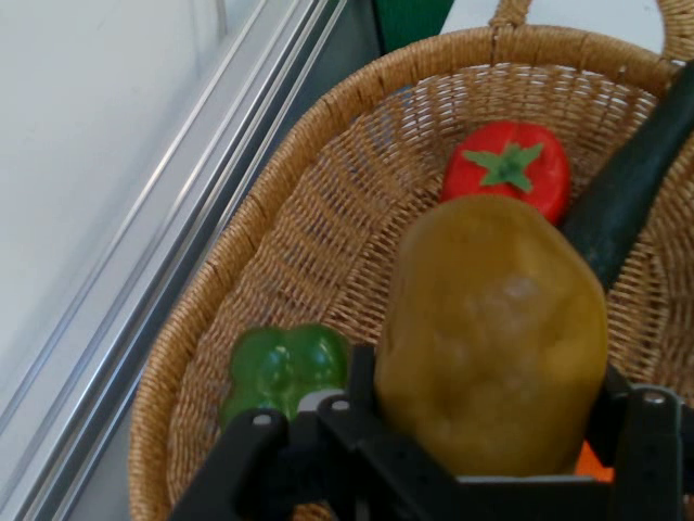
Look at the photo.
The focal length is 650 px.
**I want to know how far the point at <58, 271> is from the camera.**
approx. 48.3 cm

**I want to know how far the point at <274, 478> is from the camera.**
approx. 13.0 cm

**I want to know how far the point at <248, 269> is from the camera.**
approx. 36.3 cm

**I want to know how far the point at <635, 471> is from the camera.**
approx. 10.7 cm

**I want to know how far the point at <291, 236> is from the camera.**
approx. 38.1 cm

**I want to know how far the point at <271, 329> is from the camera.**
approx. 31.0 cm

